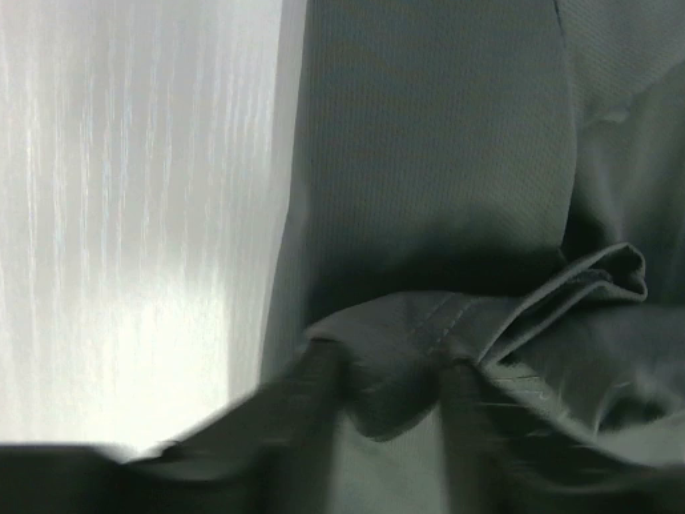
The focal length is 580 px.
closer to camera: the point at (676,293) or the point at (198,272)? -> The point at (198,272)
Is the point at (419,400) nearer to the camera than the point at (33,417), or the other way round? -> The point at (419,400)
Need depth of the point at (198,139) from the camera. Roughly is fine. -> Approx. 16cm
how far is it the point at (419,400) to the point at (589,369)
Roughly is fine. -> Approx. 8cm
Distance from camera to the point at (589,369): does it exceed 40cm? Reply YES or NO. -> NO
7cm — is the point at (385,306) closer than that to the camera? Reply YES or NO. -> NO
